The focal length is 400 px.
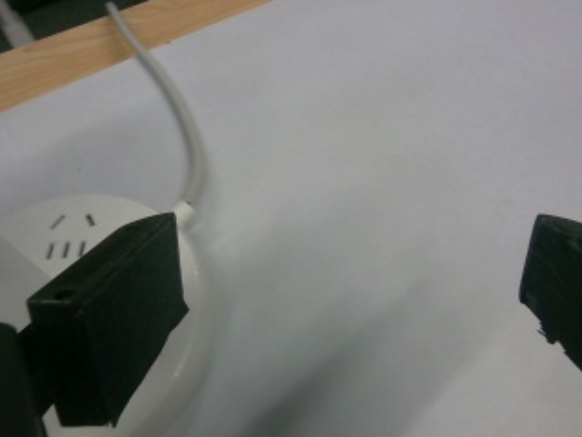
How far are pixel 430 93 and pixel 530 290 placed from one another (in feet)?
0.68

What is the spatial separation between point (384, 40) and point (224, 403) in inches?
10.50

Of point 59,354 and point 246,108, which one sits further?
point 246,108

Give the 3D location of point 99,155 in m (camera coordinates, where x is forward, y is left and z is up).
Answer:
(0.236, 0.111, 0.037)

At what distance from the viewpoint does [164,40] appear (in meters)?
0.32

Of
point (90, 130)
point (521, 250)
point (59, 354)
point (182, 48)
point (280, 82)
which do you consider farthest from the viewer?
point (182, 48)

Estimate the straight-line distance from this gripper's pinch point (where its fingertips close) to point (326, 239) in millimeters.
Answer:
91

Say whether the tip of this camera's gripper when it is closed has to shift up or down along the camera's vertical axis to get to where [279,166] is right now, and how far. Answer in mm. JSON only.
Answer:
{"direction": "up", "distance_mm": 38}

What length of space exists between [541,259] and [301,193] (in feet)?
0.48

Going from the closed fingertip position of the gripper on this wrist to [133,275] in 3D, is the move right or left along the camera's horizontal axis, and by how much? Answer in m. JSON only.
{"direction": "left", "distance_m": 0.046}

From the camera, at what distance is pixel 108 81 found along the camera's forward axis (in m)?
0.27

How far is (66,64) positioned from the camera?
0.31 metres

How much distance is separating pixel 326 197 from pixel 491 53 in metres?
0.19

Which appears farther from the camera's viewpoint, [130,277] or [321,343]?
[321,343]

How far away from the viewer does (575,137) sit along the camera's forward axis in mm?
240

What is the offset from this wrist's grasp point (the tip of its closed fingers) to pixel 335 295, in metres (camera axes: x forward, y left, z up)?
(0.075, -0.005, -0.029)

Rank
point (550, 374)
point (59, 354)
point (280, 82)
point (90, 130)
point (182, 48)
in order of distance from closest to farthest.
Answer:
point (59, 354)
point (550, 374)
point (90, 130)
point (280, 82)
point (182, 48)

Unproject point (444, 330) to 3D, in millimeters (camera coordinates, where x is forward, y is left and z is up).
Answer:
(177, -71, -51)

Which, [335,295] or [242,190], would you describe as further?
[242,190]

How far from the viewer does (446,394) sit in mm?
162

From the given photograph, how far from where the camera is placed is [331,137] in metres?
0.24

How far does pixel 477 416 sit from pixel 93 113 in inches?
10.54

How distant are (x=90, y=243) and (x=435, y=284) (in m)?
0.16

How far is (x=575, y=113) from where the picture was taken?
251mm

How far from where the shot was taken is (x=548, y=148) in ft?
0.77

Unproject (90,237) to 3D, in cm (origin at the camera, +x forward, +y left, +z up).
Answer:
(17.1, 8.4, -0.8)

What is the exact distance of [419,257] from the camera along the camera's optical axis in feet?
0.65
